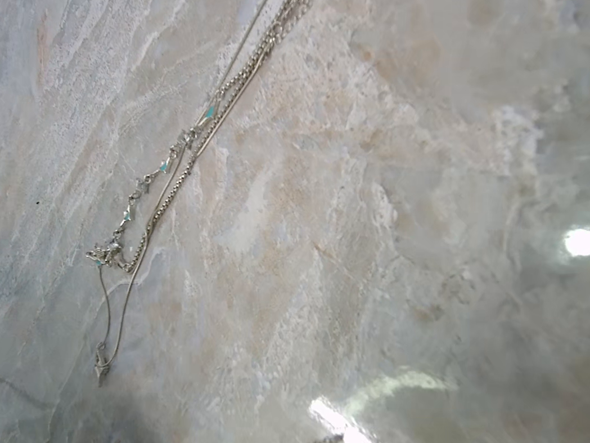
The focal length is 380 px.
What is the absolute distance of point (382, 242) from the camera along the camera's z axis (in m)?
0.12

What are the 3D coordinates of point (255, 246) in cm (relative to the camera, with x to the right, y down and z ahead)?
(-1.6, 1.0, 15.6)

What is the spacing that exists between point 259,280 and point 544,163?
103 millimetres

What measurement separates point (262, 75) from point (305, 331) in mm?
102

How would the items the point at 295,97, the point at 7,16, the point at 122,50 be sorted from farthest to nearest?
the point at 7,16 > the point at 122,50 > the point at 295,97

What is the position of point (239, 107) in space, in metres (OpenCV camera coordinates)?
(-0.024, -0.046, 0.173)

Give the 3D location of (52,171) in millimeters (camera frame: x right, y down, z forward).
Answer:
(-174, -32, 279)

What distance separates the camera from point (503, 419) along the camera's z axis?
0.10 metres

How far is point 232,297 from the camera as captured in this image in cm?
16.0

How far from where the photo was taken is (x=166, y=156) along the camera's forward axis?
0.655ft

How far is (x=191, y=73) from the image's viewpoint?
0.644 ft

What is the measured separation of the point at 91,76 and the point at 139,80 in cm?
5.7

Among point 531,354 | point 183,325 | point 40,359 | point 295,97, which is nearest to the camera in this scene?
point 531,354

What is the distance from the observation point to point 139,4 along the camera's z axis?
0.23 m

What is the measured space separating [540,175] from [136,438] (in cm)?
20.6

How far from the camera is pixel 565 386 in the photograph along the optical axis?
9.0cm

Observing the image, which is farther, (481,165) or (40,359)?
(40,359)

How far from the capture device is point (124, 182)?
22.2 cm

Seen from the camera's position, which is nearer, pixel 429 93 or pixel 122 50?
pixel 429 93

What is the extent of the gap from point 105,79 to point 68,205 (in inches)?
3.17

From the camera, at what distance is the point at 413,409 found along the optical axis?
11.0 cm

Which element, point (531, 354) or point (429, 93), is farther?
point (429, 93)
